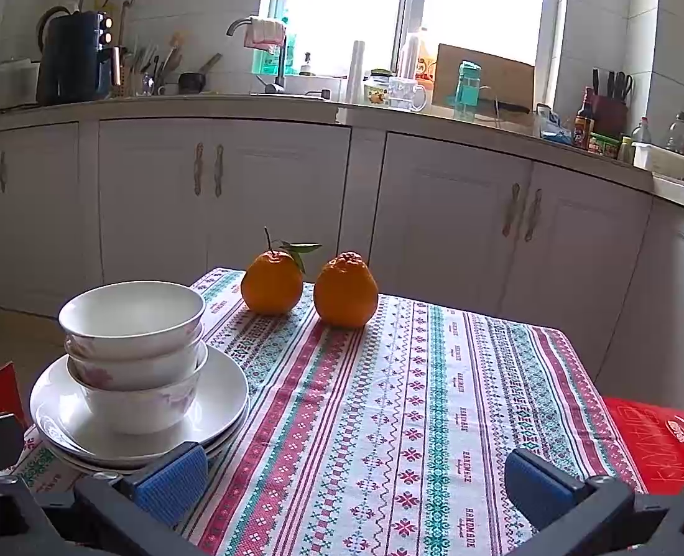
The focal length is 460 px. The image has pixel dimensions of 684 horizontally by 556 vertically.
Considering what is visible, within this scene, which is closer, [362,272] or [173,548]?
[173,548]

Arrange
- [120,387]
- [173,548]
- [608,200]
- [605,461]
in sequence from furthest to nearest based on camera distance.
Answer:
[608,200] → [605,461] → [120,387] → [173,548]

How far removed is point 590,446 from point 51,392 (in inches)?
20.17

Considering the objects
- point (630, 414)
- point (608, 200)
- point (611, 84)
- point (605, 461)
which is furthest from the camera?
point (611, 84)

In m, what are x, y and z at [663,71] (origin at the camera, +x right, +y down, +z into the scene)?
(1.046, -0.737, 1.159)

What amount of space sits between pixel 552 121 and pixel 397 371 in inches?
52.70

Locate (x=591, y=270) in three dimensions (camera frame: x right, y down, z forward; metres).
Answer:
(0.699, -0.039, 1.175)

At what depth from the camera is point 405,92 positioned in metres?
1.233

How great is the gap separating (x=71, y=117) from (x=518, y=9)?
1605mm

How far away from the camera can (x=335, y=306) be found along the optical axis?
1.861 ft

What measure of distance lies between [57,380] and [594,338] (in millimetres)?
1345

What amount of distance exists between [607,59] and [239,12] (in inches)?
54.04

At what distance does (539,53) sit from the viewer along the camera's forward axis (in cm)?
150.7

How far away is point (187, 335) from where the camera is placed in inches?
11.72

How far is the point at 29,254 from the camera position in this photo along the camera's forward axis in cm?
137.5

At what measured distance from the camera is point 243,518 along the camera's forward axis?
286mm

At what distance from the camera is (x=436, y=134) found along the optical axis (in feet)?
3.608

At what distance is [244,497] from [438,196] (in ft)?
3.280

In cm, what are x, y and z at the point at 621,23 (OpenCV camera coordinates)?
(103.9, -102.4, 134.7)

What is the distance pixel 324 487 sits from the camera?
1.070ft

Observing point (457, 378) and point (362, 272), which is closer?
point (457, 378)

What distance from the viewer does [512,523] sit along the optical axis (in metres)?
0.302

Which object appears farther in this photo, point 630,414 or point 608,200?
point 608,200
